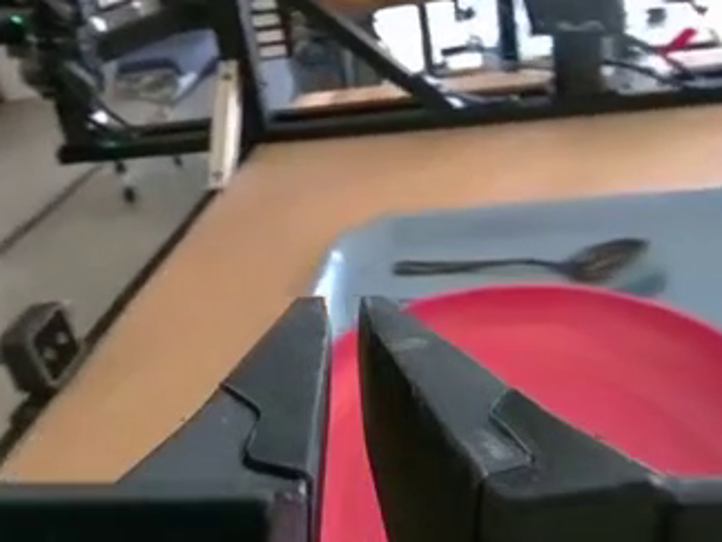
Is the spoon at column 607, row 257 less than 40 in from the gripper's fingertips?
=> yes
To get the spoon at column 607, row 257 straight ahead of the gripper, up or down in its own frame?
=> down
